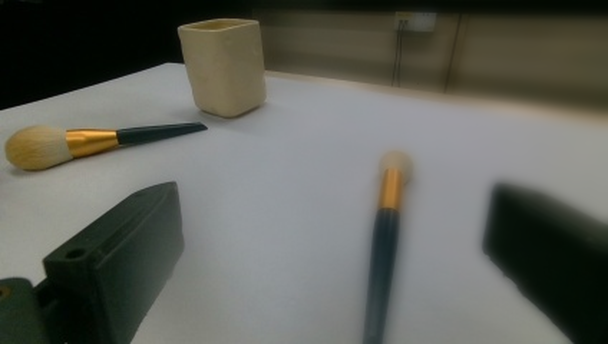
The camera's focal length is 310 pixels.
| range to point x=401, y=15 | 133.8 centimetres |
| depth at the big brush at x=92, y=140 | 32.9 centimetres |
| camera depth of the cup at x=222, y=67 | 36.7 centimetres |
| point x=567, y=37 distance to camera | 114.9 centimetres |
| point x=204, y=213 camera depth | 25.0 centimetres |
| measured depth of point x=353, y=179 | 27.9 centimetres |
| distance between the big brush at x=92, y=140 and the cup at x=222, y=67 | 16.1 centimetres |
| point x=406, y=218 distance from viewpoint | 23.4 centimetres |
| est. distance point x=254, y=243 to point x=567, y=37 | 147.9 centimetres |
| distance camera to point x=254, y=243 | 21.9 centimetres |
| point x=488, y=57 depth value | 129.6 centimetres |
